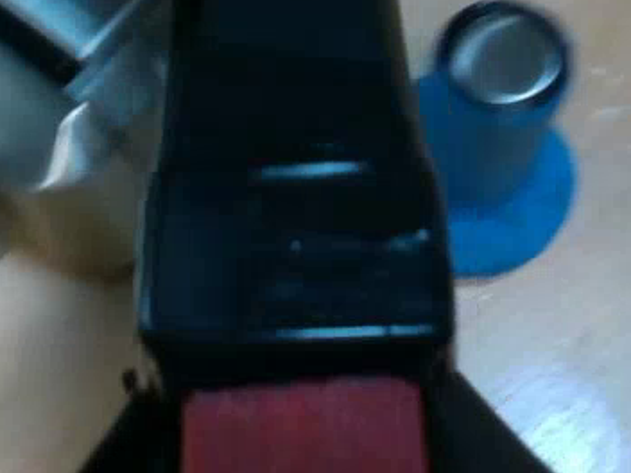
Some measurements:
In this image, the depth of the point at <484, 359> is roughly 0.250 metres.
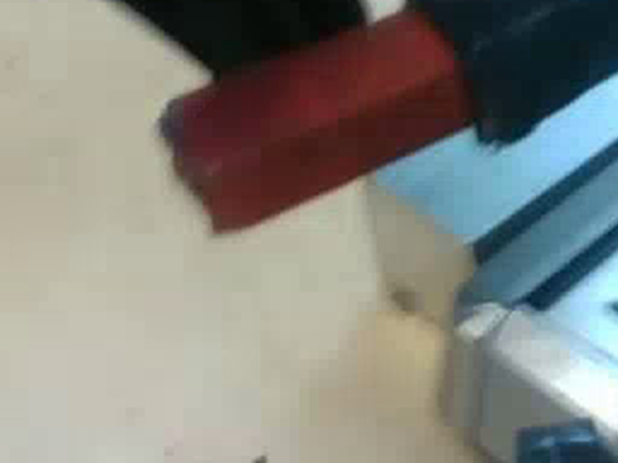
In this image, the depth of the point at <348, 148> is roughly 0.247 metres.
